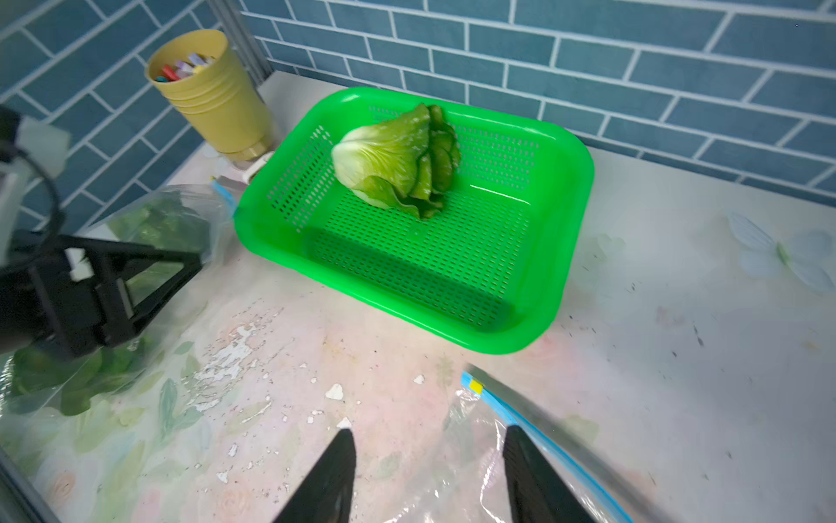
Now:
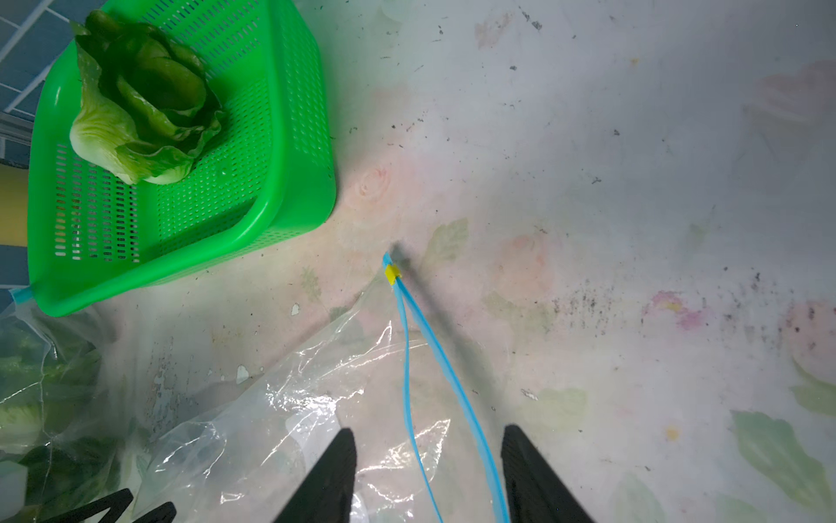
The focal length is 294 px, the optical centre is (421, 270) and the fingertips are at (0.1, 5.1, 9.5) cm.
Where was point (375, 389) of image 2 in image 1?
[460, 503]
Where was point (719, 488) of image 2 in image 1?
out of view
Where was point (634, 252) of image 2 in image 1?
out of view
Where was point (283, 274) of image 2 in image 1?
[423, 344]
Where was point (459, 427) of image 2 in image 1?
out of view
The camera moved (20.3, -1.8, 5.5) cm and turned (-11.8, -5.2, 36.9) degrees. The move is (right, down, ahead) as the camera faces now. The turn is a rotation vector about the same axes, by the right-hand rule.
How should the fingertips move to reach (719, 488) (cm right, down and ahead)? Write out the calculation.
Same point in image 1: out of view, so can't triangulate
Estimated depth ≈ 16.5 cm
Right of the camera ≈ 16.8 cm
Down from the camera ≈ 11.4 cm
From the fingertips = (right, down, depth) - fingertips = (16.8, 11.4, 16.5) - (0.1, 5.1, 9.5) = (16.7, 6.3, 7.0) cm
If I closed now, would that point be between the fingertips? no
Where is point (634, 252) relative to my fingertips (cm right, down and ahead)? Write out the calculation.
Same point in image 1: out of view, so can't triangulate
Estimated depth ≈ 18.9 cm
Right of the camera = (x - centre x) × depth / focal length = (634 - 421) × 18.9 / 294 = 13.7 cm
Down from the camera = (y - centre y) × depth / focal length = (252 - 270) × 18.9 / 294 = -1.2 cm
From the fingertips = (right, down, depth) - fingertips = (13.7, -1.2, 18.9) - (0.1, 5.1, 9.5) = (13.6, -6.3, 9.4) cm
If I closed now, would that point be between the fingertips? no
